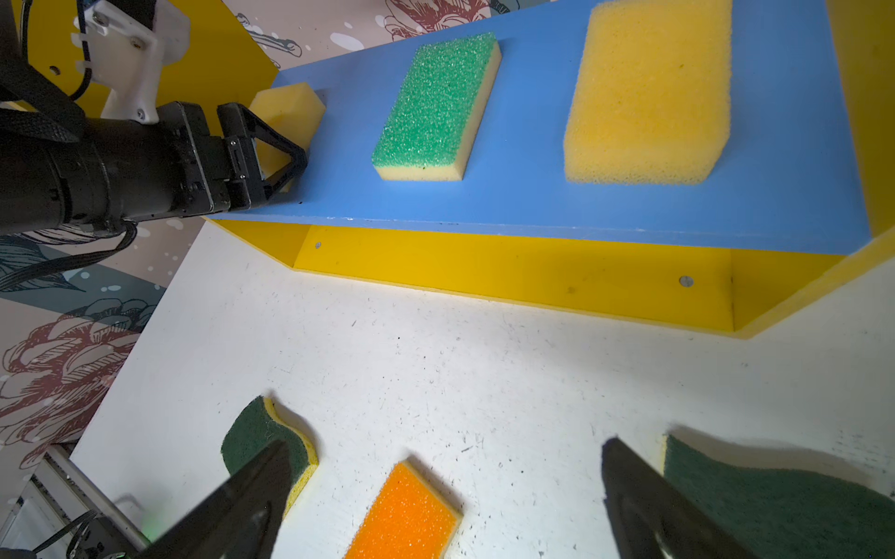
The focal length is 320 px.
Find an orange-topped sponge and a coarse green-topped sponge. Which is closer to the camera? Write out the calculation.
Orange-topped sponge: at (408, 527), depth ≈ 25.7 cm
Coarse green-topped sponge: at (427, 138), depth ≈ 21.7 cm
Comparison: 21.7 < 25.7
Closer: coarse green-topped sponge
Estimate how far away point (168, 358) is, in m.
0.49
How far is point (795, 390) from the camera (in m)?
0.22
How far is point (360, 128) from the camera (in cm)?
28.6
